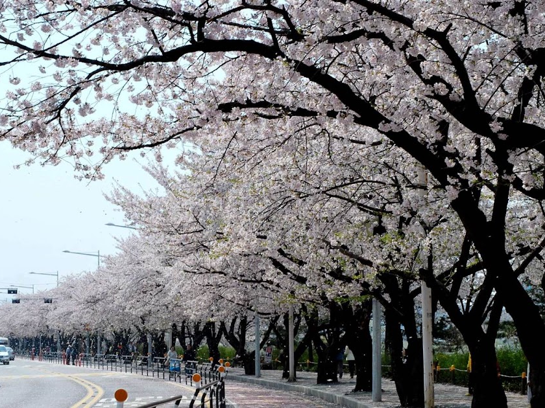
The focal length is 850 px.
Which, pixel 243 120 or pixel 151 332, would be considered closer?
pixel 243 120

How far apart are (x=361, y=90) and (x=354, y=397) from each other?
520 inches

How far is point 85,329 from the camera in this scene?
76.2 meters

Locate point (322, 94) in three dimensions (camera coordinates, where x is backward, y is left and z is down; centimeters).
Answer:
(-1097, -65, -142)

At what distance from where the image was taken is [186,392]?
28.7 meters

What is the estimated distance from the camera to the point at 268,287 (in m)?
28.5

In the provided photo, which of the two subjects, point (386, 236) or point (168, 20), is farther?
point (386, 236)

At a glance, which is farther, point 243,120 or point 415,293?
point 415,293

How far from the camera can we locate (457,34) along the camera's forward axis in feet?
40.3

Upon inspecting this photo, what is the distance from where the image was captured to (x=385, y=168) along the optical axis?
17.3 m

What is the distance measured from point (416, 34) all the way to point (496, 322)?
8.95m

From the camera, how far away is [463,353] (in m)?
31.9

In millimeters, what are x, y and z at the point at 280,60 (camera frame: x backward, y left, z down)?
(-9575, -91, -1618)

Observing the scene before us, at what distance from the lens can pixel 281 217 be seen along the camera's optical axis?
19.9 m

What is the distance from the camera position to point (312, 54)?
9951 mm

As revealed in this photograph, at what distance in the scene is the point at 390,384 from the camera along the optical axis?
32.1 m

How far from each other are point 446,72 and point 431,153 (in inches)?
83.4

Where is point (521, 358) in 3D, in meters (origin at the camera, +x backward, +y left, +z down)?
(-26.55, -7.71, 4.80)

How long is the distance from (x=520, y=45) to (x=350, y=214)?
7569 millimetres

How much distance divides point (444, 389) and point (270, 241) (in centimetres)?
1012

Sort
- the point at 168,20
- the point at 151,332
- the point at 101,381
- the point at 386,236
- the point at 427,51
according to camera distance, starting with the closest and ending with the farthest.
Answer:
the point at 168,20 → the point at 427,51 → the point at 386,236 → the point at 101,381 → the point at 151,332

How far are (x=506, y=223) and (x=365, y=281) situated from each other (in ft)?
11.7

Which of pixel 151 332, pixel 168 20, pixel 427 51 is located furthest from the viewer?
pixel 151 332
